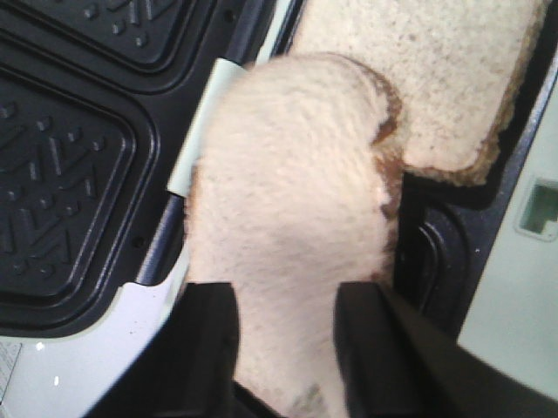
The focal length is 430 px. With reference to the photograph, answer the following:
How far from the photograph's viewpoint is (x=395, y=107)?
0.471 feet

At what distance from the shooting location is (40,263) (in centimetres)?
20.8

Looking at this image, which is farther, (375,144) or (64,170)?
(64,170)

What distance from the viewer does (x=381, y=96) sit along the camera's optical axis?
0.14 metres

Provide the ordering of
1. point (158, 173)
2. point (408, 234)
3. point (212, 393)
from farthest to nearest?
point (158, 173)
point (408, 234)
point (212, 393)

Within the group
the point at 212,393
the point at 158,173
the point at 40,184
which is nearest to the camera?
the point at 212,393

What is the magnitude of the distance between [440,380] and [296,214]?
8.3 centimetres

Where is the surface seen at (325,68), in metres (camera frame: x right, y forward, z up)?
(0.017, 0.148, 0.045)

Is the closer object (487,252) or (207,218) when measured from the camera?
(487,252)

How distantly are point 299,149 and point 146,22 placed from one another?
0.390 feet

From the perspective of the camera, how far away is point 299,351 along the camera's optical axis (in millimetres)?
153

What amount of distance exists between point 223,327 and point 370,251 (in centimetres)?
6.9

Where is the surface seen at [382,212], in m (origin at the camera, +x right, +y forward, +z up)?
(0.037, 0.149, -0.005)

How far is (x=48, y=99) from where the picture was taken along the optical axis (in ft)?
0.65

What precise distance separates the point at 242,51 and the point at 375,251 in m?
0.14

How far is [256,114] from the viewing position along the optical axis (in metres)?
0.16

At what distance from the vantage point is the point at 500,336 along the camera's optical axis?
0.13 meters

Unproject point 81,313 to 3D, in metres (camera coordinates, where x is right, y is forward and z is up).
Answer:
(-0.097, 0.216, -0.057)

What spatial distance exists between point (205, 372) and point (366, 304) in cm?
4.6

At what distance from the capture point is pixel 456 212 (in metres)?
0.14

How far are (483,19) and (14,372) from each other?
0.49 meters

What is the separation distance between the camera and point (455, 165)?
0.476ft

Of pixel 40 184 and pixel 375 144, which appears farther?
pixel 40 184
